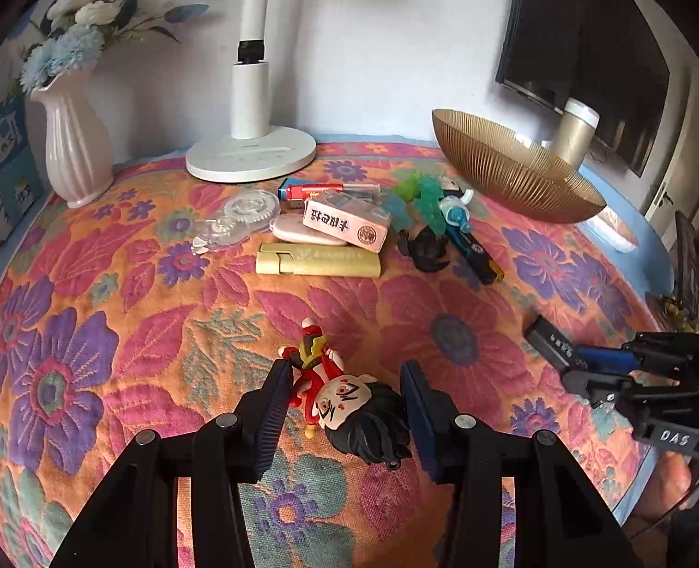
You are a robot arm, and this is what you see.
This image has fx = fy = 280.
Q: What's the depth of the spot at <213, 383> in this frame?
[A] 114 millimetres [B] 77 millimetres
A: [A]
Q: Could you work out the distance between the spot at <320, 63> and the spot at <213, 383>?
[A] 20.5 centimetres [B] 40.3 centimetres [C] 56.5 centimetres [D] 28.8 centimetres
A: [B]
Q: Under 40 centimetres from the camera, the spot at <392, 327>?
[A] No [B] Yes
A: [B]
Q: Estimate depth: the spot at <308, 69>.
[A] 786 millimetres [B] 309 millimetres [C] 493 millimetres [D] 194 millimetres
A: [B]
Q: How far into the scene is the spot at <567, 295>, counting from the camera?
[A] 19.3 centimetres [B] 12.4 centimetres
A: [A]
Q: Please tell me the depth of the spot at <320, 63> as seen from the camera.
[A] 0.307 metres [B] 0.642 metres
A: [A]
